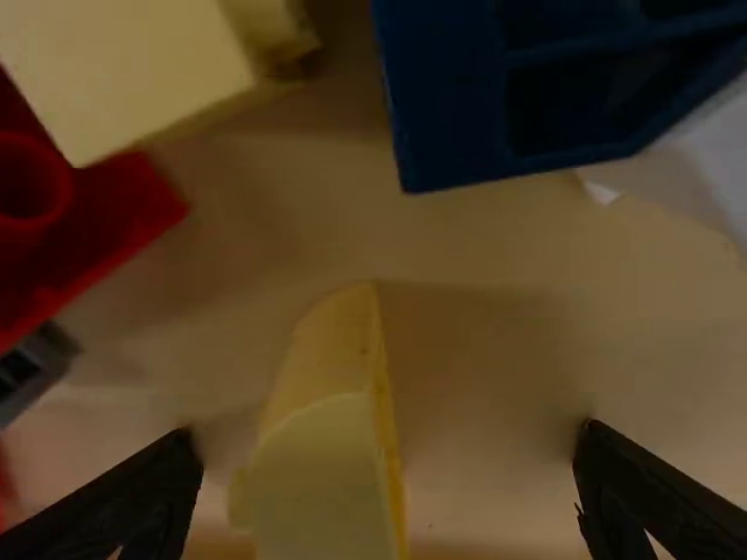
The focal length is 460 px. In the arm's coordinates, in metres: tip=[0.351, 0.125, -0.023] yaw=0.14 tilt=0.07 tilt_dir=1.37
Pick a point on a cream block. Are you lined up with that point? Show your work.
Cream block: pixel (130, 70)
Spot straight below the gripper: (385, 449)
Offset right in the image ~ -0.021 m
Offset up in the image ~ 0.071 m
Image right, in the arm's axes = (cos(yaw), sin(yaw)) = (cos(0.14), sin(0.14)) = (0.990, 0.140)
Image up, in the arm's axes = (-sin(yaw), cos(yaw)) = (-0.140, 0.990)
Move = offset right * image right + offset up * image up = -0.021 * (0.990, 0.140) + 0.071 * (-0.140, 0.990) = (-0.031, 0.067) m
Goal = tip + move = (0.351, 0.125) + (-0.031, 0.067) = (0.320, 0.192) m
Distance to move = sqrt((-0.031)**2 + 0.067**2) = 0.074 m
Lined up (within 0.02 m)? 0.074 >= 0.02, so no
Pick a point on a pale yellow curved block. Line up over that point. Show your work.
Pale yellow curved block: pixel (328, 468)
Spot straight below the gripper: (385, 449)
Offset right in the image ~ -0.007 m
Offset up in the image ~ 0.026 m, after correcting for the viewing angle (in raw pixels, the point is below the landing spot)
Image right, in the arm's axes = (cos(yaw), sin(yaw)) = (cos(0.14), sin(0.14)) = (0.990, 0.140)
Image up, in the arm's axes = (-sin(yaw), cos(yaw)) = (-0.140, 0.990)
Move = offset right * image right + offset up * image up = -0.007 * (0.990, 0.140) + 0.026 * (-0.140, 0.990) = (-0.011, 0.025) m
Goal = tip + move = (0.351, 0.125) + (-0.011, 0.025) = (0.340, 0.150) m
Distance to move = sqrt((-0.011)**2 + 0.025**2) = 0.027 m
Already lined up (within 0.02 m)? 0.027 >= 0.02, so no
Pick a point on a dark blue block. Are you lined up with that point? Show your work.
Dark blue block: pixel (467, 105)
Spot straight below the gripper: (385, 449)
Offset right in the image ~ 0.007 m
Offset up in the image ~ 0.068 m
Image right, in the arm's axes = (cos(yaw), sin(yaw)) = (cos(0.14), sin(0.14)) = (0.990, 0.140)
Image up, in the arm's axes = (-sin(yaw), cos(yaw)) = (-0.140, 0.990)
Move = offset right * image right + offset up * image up = 0.007 * (0.990, 0.140) + 0.068 * (-0.140, 0.990) = (-0.003, 0.068) m
Goal = tip + move = (0.351, 0.125) + (-0.003, 0.068) = (0.348, 0.193) m
Distance to move = sqrt((-0.003)**2 + 0.068**2) = 0.068 m
Lined up (within 0.02 m)? 0.068 >= 0.02, so no
